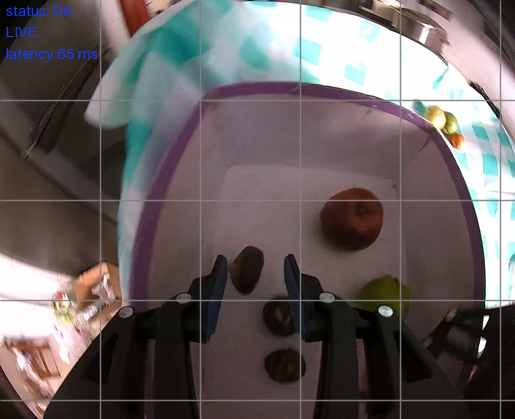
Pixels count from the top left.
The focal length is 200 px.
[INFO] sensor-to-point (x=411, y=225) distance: 19.7cm
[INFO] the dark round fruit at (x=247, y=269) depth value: 15.1cm
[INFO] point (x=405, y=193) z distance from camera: 21.3cm
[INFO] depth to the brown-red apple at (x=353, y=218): 16.2cm
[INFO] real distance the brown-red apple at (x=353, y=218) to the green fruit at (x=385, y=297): 7.9cm
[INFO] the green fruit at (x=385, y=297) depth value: 13.8cm
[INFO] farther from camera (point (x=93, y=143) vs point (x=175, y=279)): point (x=93, y=143)
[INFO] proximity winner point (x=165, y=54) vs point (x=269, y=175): point (x=165, y=54)
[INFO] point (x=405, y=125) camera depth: 15.3cm
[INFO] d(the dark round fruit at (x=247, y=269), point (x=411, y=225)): 21.2cm
